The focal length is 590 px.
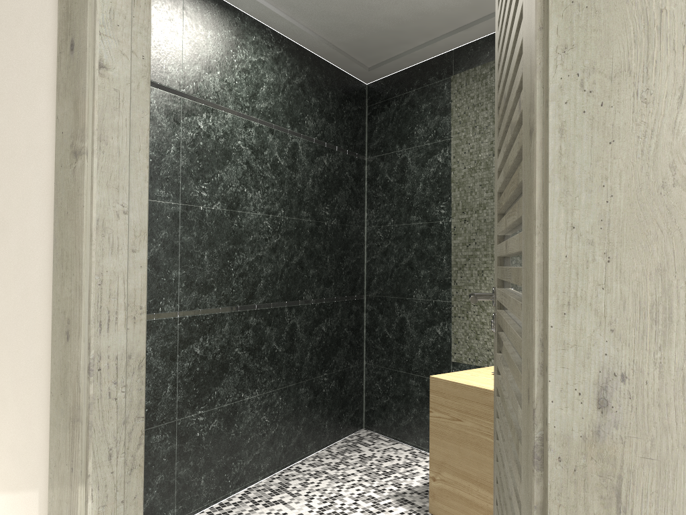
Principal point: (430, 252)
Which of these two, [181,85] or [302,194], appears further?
[302,194]

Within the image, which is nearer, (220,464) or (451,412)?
(451,412)

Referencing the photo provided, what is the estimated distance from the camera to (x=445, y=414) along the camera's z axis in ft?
9.98

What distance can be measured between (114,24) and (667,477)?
1.52 m

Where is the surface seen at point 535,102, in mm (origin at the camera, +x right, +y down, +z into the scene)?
(140, -201, 783)

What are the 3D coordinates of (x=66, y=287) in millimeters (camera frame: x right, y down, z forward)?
(-886, 83, 1425)

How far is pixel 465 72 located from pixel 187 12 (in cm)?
172

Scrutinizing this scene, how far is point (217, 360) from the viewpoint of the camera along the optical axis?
3.23 m

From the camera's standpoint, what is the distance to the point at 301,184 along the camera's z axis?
3.96 metres

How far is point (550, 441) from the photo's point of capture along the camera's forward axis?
29.5 inches

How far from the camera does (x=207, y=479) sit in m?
3.16

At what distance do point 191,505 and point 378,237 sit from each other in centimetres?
229

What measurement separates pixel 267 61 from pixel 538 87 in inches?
127

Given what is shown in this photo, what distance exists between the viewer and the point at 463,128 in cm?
391

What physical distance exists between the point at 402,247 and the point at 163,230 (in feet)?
6.13

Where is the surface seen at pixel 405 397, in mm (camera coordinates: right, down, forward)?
(-187, 1066, 4332)

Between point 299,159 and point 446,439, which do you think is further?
point 299,159

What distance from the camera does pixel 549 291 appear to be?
2.47ft

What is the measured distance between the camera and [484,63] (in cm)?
377

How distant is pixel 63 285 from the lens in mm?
1431

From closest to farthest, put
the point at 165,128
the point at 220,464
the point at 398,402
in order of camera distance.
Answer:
1. the point at 165,128
2. the point at 220,464
3. the point at 398,402

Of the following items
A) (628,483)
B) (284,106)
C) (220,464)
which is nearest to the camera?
(628,483)

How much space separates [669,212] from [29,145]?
1.64 m
